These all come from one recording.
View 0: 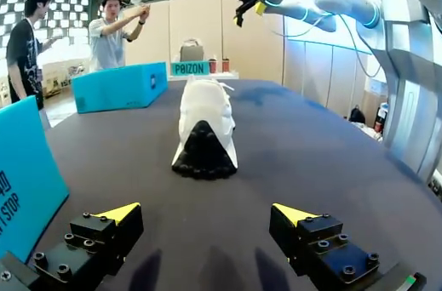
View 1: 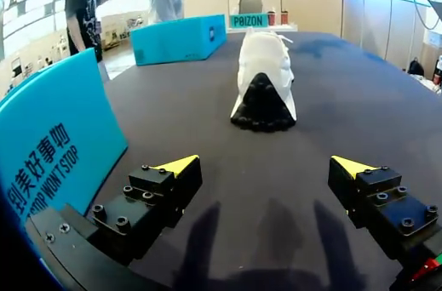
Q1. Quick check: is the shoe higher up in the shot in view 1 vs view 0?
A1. yes

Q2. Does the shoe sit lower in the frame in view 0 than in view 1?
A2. yes

